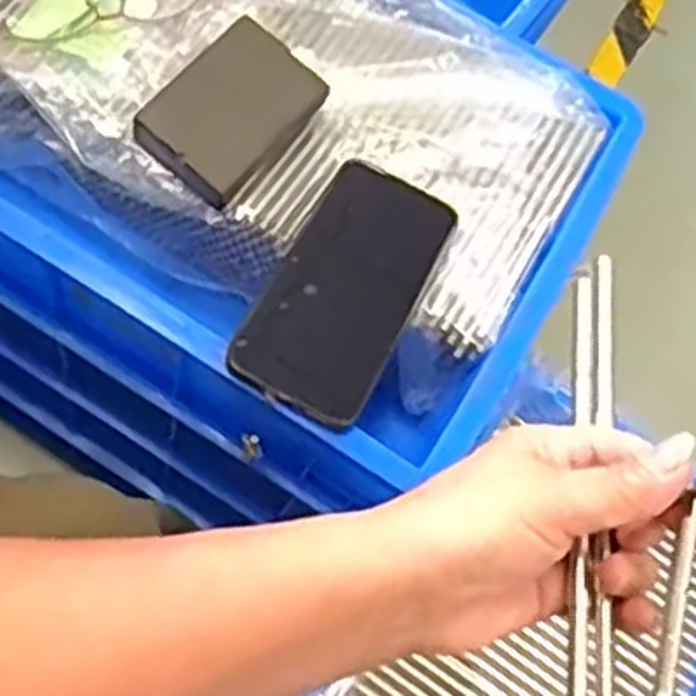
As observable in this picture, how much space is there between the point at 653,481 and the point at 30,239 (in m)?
0.351

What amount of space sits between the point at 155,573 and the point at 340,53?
1.304 feet

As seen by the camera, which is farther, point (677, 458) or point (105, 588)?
point (677, 458)

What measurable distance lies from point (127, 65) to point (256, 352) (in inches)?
8.14

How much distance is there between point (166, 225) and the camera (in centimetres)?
61.4

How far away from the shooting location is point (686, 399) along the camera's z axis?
94.1 centimetres

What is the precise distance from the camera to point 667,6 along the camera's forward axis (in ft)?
4.061

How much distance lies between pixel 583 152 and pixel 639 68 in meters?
0.645

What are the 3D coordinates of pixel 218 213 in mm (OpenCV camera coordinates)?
(-76, -79, 567)

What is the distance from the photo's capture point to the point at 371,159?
0.590 m

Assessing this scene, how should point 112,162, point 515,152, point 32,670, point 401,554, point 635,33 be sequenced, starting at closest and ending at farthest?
point 32,670
point 401,554
point 112,162
point 515,152
point 635,33

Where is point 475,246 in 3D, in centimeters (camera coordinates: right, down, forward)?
(7.4, -6.0, 58.1)

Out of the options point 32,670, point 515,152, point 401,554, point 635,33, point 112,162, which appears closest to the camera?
point 32,670

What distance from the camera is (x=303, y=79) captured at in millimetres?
574

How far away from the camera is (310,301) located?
0.527 metres

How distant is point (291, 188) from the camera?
1.914ft

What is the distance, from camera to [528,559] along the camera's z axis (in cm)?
35.4

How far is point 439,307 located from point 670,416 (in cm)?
43.8

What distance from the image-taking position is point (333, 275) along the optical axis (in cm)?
53.5

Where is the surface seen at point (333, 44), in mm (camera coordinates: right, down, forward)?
(-10, -194, 623)

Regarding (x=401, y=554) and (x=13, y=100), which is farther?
(x=13, y=100)

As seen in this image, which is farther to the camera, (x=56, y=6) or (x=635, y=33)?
(x=635, y=33)

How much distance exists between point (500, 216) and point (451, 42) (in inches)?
4.41
